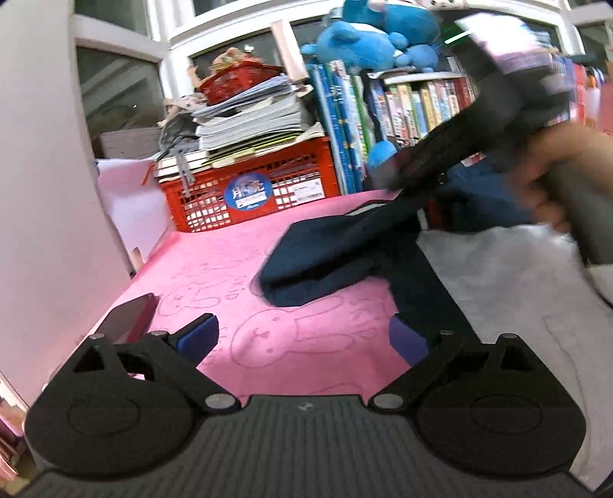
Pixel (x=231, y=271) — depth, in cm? 36.2 cm
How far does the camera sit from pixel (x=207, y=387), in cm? 6.5 cm
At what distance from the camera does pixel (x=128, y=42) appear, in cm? 44.2 cm
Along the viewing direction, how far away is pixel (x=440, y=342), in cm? 9.0 cm
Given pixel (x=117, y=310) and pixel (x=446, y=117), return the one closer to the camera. pixel (x=117, y=310)
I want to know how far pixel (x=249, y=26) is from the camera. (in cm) 59.5 cm
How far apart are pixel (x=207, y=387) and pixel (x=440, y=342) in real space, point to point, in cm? 7.7 cm
